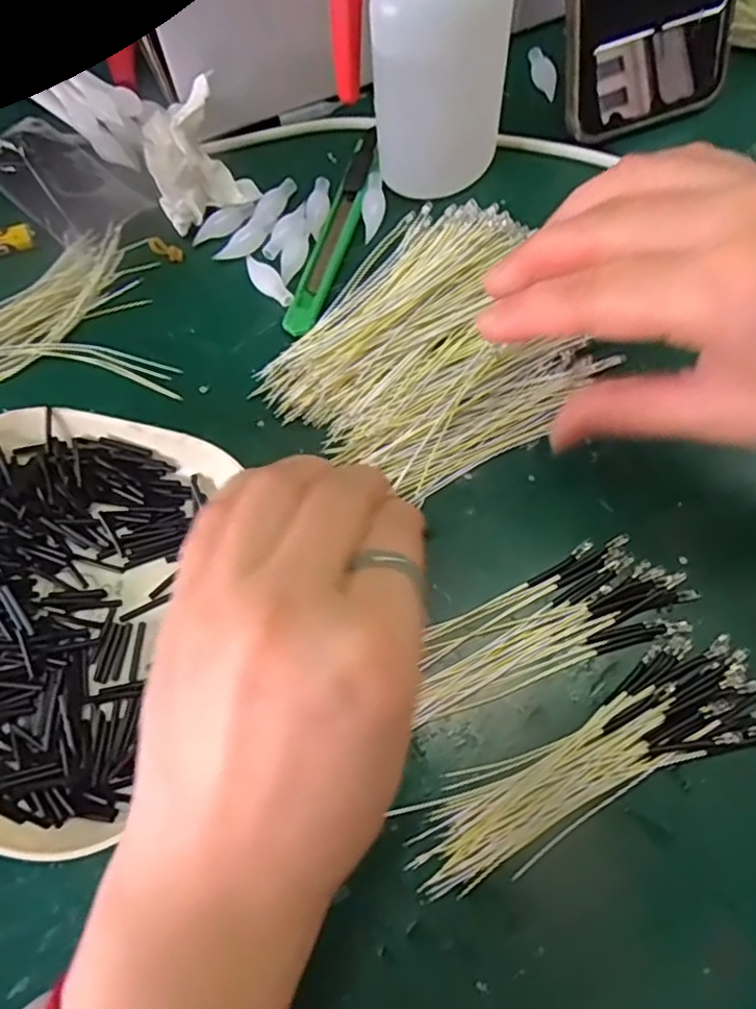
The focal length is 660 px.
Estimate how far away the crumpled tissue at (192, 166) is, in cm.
28.8
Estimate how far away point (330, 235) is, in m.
0.293
